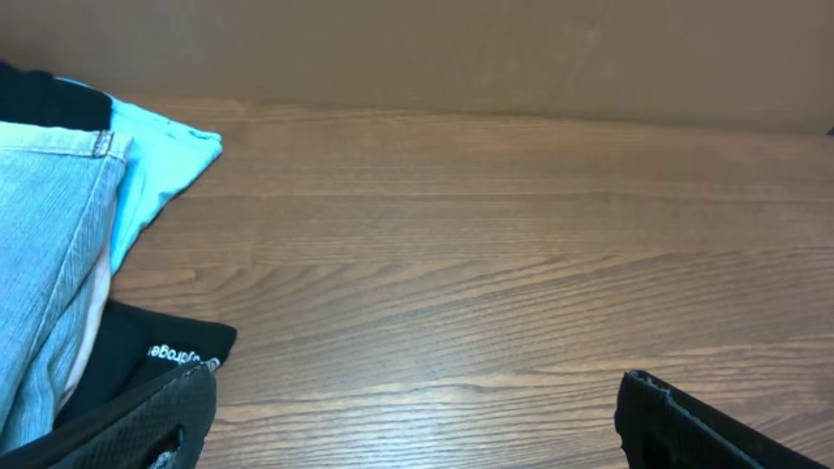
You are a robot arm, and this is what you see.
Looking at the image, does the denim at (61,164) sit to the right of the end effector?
No.
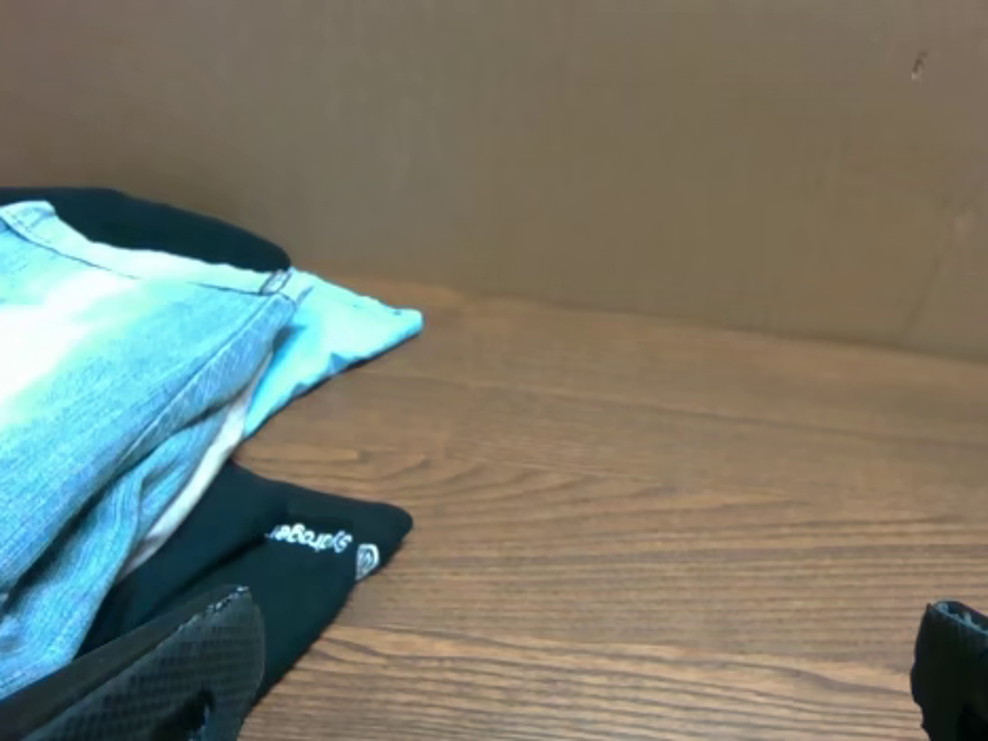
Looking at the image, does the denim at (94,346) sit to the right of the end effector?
No.
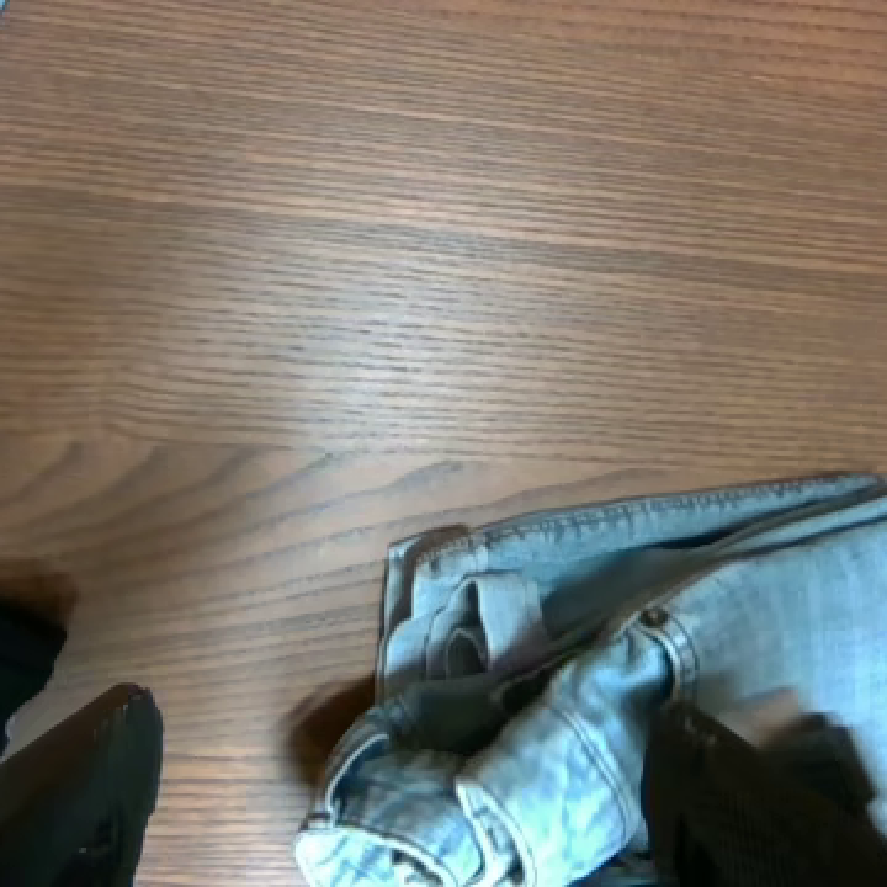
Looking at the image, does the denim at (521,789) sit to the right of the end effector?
Yes.
